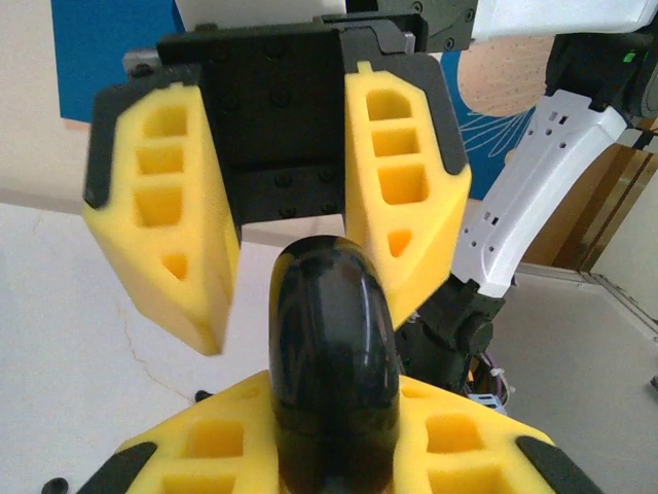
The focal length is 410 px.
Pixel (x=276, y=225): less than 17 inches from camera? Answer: Nope
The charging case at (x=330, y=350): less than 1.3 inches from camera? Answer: Nope
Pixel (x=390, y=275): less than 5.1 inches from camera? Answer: Yep
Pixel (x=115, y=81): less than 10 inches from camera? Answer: Nope
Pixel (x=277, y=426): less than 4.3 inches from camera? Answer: Yep
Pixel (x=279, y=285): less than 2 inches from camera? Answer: Nope
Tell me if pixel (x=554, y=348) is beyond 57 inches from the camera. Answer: Nope
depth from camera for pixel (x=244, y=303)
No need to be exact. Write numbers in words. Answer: Twenty-one inches
